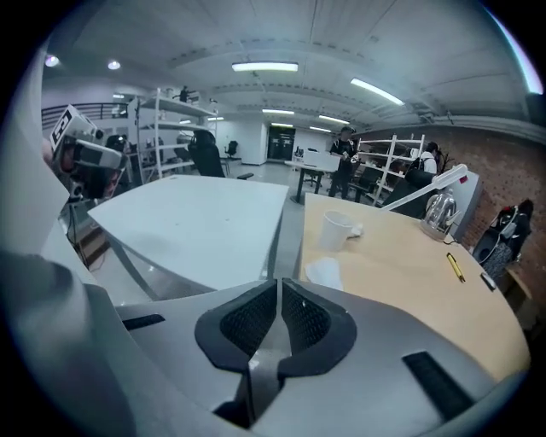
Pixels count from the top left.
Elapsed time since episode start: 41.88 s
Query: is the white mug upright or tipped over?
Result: The white mug is upright.
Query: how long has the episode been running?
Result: 41.88 s
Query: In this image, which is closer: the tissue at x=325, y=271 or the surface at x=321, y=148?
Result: tissue at x=325, y=271
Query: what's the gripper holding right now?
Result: nothing
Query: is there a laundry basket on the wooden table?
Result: no
